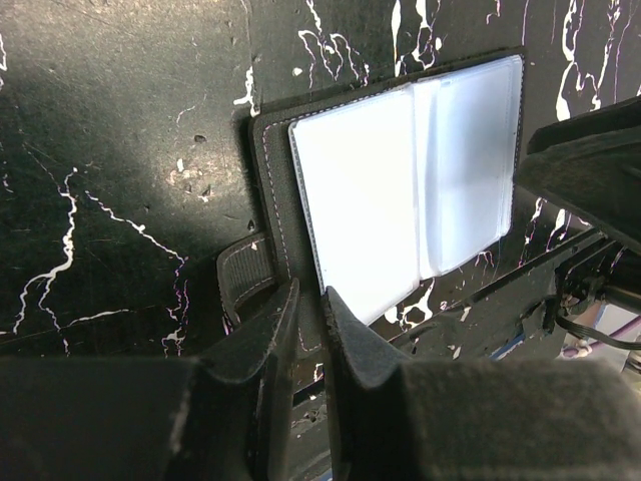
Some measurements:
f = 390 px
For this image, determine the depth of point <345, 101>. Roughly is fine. It's 141 mm away.
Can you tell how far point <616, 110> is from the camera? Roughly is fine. Estimated at 174 mm.
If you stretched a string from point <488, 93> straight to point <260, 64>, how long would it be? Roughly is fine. Straight line: 116 mm.
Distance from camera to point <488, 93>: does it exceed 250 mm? no
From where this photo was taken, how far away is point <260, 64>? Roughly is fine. It's 124 mm away.
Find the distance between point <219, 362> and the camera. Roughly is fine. It's about 76 mm away.
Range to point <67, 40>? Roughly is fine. Looks like 94 mm.
